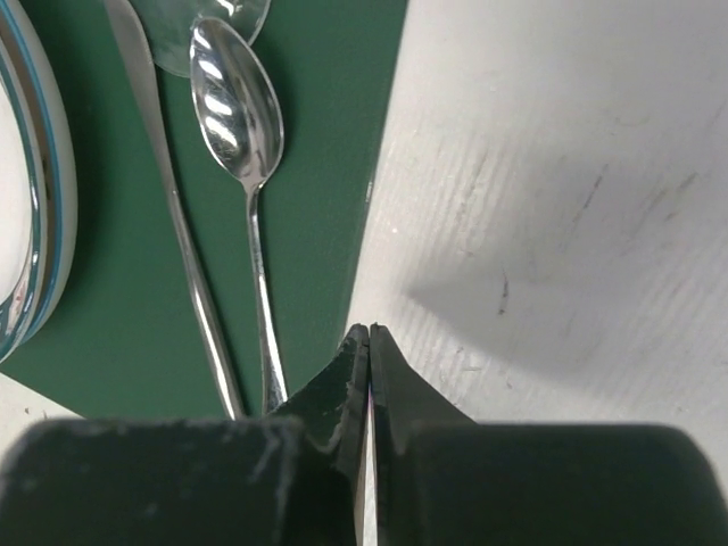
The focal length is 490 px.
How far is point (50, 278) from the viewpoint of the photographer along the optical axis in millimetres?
206

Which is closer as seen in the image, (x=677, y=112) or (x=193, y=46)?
(x=677, y=112)

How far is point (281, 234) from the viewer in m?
0.18

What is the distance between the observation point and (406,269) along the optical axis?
16.8 centimetres

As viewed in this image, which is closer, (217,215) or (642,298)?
(642,298)

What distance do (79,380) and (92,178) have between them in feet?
0.36

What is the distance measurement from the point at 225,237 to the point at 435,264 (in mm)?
86

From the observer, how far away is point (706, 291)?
13.4 centimetres

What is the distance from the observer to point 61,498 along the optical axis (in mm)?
31

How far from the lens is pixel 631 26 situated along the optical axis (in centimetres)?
12.7

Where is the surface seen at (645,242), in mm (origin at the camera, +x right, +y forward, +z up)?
(80, 137, 9)

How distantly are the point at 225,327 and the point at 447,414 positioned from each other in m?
0.14

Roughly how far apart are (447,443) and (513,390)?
141mm

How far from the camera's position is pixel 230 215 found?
0.628 feet

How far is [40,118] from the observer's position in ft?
0.61

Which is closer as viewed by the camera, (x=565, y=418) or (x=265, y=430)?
(x=265, y=430)

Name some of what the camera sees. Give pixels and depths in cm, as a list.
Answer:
- spoon (239,108): 16.6 cm

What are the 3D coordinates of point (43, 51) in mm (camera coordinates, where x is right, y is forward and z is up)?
(-126, 192, 87)
